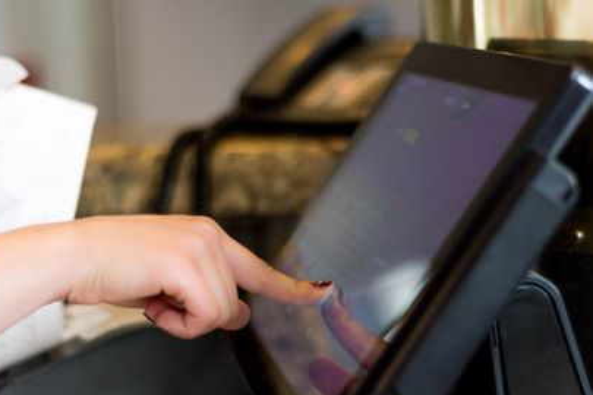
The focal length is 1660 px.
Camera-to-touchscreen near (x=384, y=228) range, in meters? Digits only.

1.216

